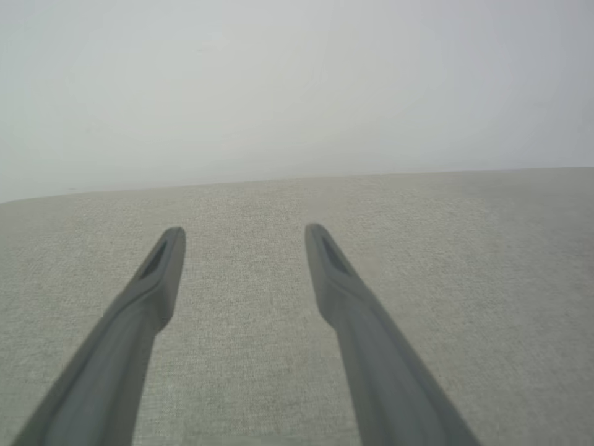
Q1. Report the depth value at point (188, 96).
1. 690 millimetres
2. 491 millimetres
A1. 2.

Q2. How much farther off is point (376, 84) than point (469, 199)?
1. 297 millimetres
2. 158 millimetres
A2. 2.

Q3. What depth does the camera see point (422, 46) at?
1. 324 millimetres
2. 518 millimetres
A3. 2.

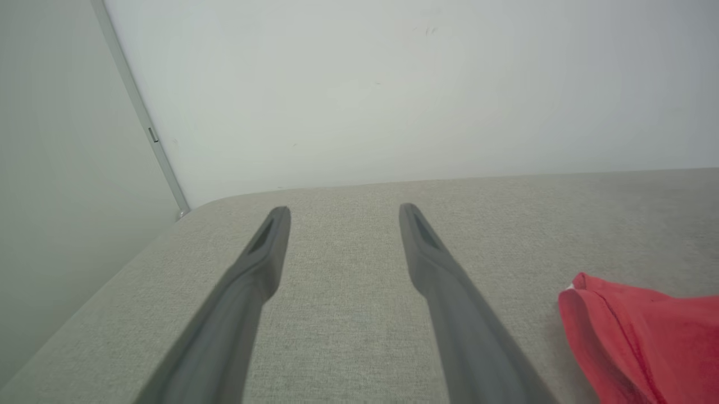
Q4. Report the depth value at point (591, 22).
1. 911 millimetres
2. 3042 millimetres
3. 498 millimetres
4. 1664 millimetres
A4. 3.

Q5. What depth does the camera see point (586, 129) at?
1. 285 millimetres
2. 589 millimetres
A5. 2.

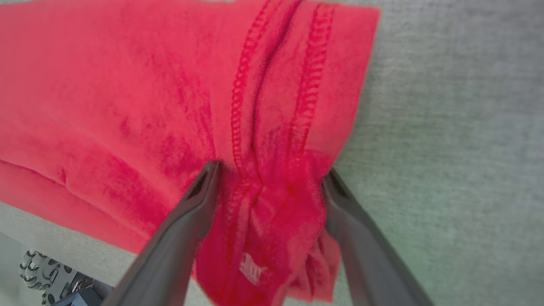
Q6. Report the depth value at point (464, 111).
1. 80 millimetres
2. 41 millimetres
A6. 1.

Q7. What depth does the camera see point (406, 206) at?
1. 50 millimetres
2. 89 millimetres
A7. 2.

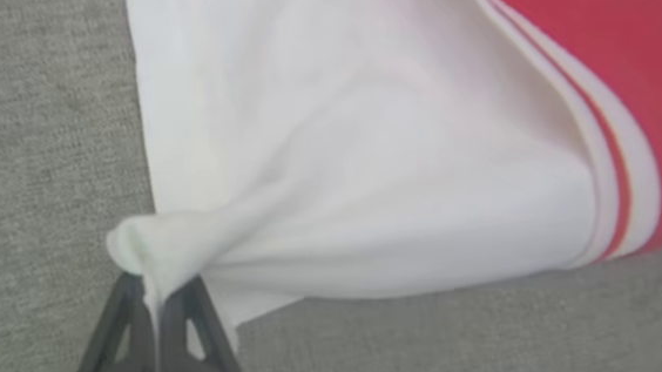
Q8. Report the depth value at point (464, 154).
1. 79 millimetres
2. 44 millimetres
3. 142 millimetres
A8. 3.

Q9. What depth does the camera see point (175, 313) at?
1. 121 millimetres
2. 86 millimetres
A9. 2.

